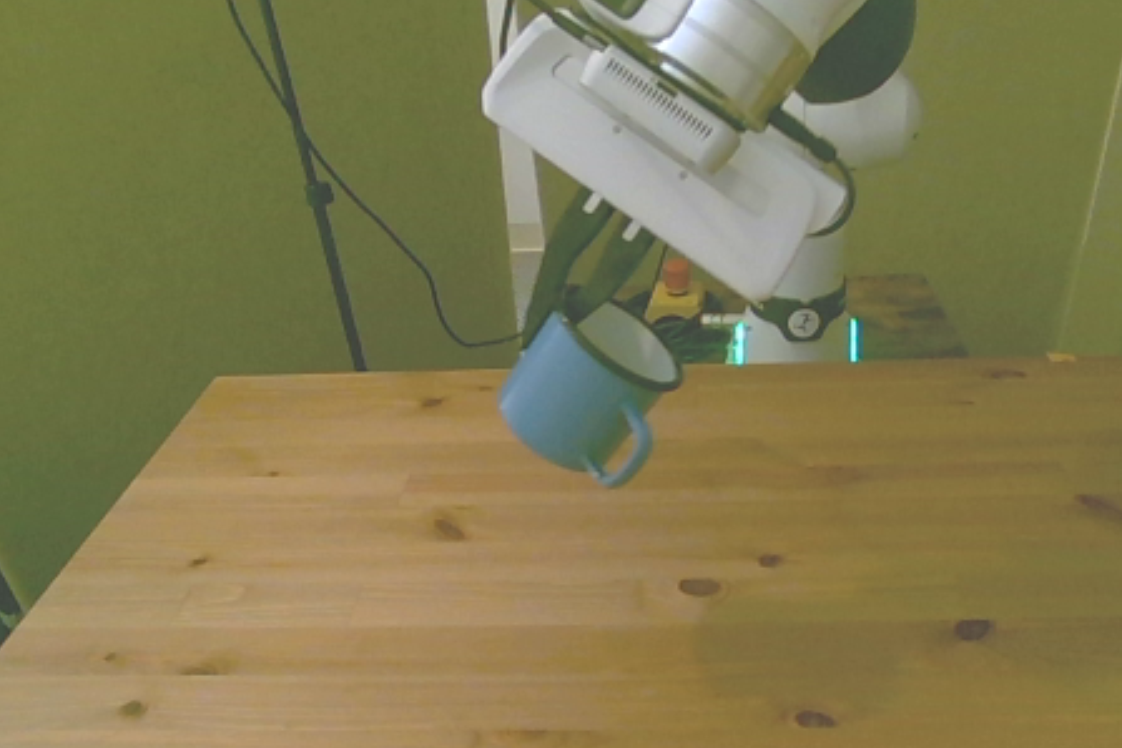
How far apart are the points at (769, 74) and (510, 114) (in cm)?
14.6
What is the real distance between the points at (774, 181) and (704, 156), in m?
0.04
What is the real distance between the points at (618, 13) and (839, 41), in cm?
16.0
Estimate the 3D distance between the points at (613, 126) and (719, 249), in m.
0.09
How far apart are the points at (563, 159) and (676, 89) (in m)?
0.07
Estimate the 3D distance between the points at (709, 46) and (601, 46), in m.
0.06
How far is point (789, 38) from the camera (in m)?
0.53
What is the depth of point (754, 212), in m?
0.55
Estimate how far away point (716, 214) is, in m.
0.55
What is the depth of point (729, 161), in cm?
54.7
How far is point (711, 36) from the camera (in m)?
0.51
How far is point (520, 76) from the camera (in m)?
0.55
